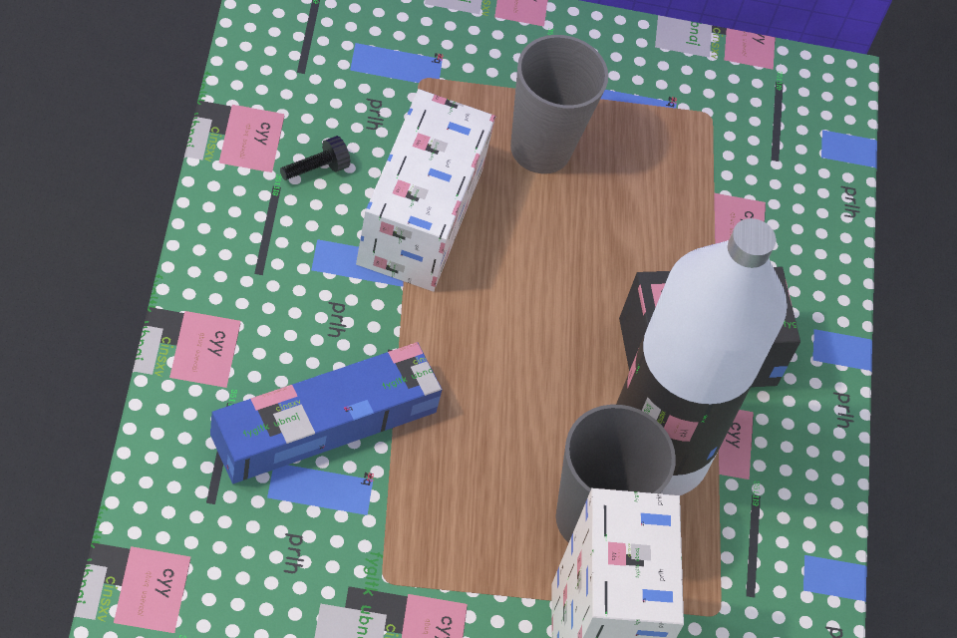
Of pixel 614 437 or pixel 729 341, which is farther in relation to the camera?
pixel 614 437

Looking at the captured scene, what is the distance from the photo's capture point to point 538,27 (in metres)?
1.926

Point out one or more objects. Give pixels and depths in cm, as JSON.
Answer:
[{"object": "bottle", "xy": [707, 346], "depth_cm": 149.8}, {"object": "box", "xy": [621, 569], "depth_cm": 147.2}]

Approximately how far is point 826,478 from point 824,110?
0.375m

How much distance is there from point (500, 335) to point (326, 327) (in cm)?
14.3

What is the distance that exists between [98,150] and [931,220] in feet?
3.439

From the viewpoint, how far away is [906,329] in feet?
8.614

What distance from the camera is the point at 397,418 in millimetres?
1679

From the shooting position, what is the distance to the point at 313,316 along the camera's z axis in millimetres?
1735

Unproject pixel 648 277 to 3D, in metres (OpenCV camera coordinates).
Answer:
(0.136, -0.033, 1.712)

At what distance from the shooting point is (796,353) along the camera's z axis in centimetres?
178.4

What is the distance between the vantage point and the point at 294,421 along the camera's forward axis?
1.638 meters

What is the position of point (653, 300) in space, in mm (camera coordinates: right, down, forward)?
(139, -15, 1701)

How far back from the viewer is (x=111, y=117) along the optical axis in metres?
2.620

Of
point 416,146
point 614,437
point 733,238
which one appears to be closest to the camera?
point 733,238

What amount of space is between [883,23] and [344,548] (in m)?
1.519

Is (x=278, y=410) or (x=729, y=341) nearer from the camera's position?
(x=729, y=341)

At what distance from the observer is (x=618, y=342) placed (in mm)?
1763
